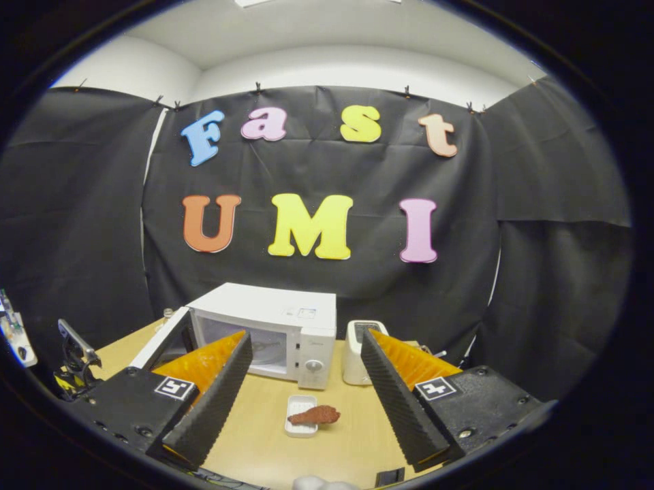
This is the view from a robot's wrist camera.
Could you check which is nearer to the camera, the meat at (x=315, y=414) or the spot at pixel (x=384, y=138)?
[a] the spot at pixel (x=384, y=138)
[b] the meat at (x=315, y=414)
b
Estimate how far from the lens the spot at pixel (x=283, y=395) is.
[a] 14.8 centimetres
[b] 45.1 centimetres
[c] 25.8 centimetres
b
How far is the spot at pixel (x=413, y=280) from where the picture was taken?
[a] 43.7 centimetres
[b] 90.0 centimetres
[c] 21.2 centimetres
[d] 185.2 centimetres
b
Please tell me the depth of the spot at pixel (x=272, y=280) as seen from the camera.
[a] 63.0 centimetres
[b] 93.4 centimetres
b
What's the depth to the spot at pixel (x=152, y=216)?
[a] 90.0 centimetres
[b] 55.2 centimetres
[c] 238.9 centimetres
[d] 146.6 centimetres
a
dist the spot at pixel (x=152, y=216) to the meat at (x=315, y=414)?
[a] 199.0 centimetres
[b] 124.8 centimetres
b
